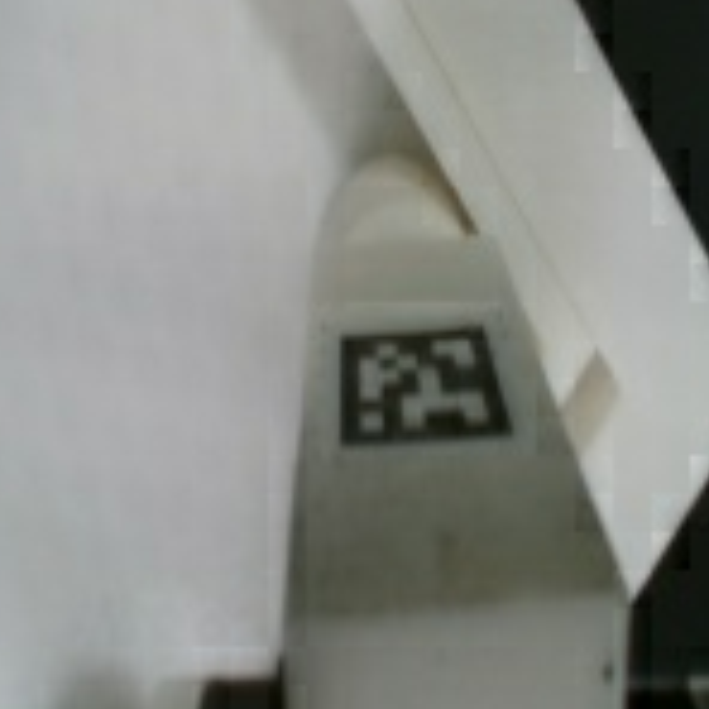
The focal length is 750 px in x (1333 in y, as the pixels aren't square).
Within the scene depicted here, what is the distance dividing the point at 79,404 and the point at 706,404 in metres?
0.13

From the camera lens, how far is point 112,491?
0.558ft

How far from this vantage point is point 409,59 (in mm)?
129

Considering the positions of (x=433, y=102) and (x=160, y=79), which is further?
(x=160, y=79)

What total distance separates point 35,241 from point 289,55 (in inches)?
2.24

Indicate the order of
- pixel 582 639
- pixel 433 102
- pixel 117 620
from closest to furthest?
pixel 582 639
pixel 433 102
pixel 117 620

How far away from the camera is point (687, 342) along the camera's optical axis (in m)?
0.14

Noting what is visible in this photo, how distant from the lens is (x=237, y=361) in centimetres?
16.5

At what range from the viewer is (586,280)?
13.6 centimetres

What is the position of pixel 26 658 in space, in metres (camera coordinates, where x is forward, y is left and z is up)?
(0.177, 0.074, -0.039)

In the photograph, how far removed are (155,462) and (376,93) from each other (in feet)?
0.22

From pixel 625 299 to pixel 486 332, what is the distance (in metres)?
0.05

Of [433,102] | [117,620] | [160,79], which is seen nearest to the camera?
[433,102]

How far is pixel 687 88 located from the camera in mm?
158

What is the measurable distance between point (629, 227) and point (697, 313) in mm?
17

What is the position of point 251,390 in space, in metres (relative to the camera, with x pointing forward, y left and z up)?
(0.167, 0.022, -0.004)

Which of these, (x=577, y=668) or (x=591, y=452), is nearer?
(x=577, y=668)

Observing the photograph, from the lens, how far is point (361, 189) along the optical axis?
0.490 feet

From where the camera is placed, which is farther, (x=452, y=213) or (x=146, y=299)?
(x=146, y=299)

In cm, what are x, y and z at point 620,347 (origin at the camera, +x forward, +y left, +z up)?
(13.8, -4.9, 0.1)

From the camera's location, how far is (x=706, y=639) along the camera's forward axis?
0.596ft

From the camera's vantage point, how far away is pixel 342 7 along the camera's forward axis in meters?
0.15
